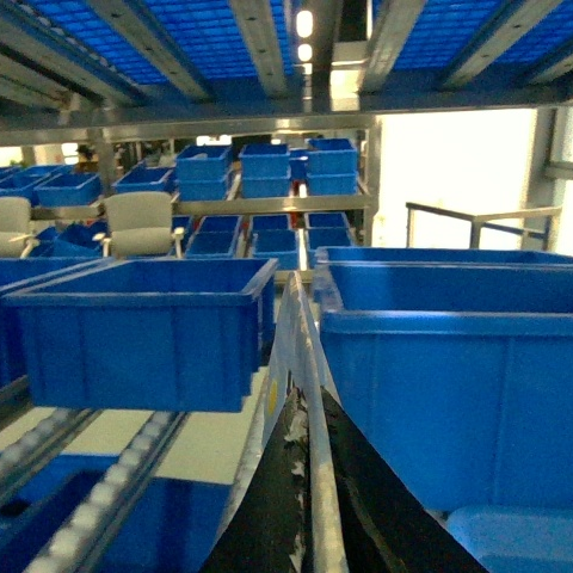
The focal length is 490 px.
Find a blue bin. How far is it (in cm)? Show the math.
Position in the image: (91, 367)
Endpoints: (23, 335), (263, 335)
Size in pixels = 263 - 23 = 240 px
Physical size ≈ 33.7 cm
Distance = focal length × physical size / size in pixels = 490 × 33.7 / 240 = 68.8 cm
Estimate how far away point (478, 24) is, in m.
0.650
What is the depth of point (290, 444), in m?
0.077
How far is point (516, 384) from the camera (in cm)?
37.1
